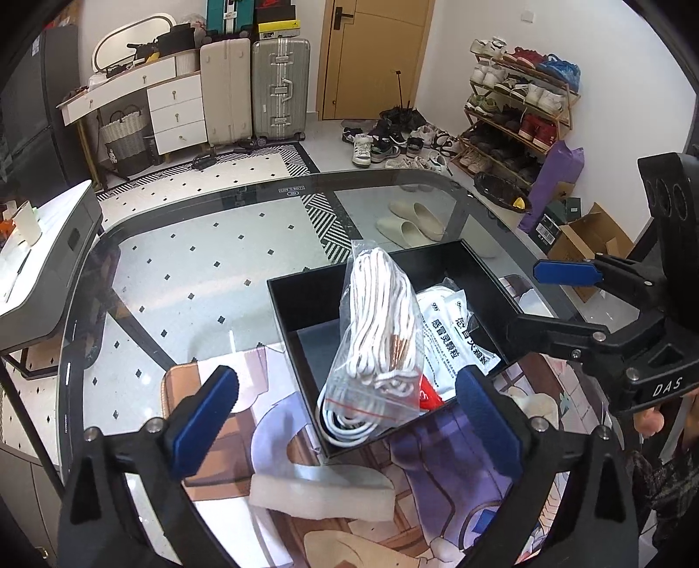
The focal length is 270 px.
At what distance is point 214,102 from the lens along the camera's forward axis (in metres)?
1.142

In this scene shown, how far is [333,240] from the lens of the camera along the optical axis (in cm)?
83.8

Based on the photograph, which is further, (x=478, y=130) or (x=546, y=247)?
(x=478, y=130)

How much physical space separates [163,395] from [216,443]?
65 mm

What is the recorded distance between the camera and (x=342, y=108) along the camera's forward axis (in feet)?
6.224

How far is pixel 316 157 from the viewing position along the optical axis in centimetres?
141.5

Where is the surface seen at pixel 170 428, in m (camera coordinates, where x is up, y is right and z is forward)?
(-0.043, -0.056, 0.062)

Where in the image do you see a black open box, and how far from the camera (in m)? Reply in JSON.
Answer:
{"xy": [306, 302], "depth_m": 0.205}

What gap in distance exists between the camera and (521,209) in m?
0.768

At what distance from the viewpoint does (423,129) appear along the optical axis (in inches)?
67.78

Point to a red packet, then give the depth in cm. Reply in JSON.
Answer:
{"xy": [428, 393], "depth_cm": 16.6}

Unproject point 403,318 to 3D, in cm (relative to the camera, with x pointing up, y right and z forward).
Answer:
(-1.8, 3.5, 16.7)

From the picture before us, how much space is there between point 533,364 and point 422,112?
2474mm

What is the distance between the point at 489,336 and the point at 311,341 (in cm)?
16.0

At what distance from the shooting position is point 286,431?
17.9 centimetres

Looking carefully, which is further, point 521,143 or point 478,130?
point 478,130

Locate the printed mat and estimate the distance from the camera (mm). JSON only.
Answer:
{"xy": [271, 437], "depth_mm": 174}

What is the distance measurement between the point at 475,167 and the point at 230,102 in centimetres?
160.5

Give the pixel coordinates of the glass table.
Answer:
[184, 262]

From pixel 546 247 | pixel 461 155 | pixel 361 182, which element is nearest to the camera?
pixel 361 182

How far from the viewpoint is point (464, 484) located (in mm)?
158
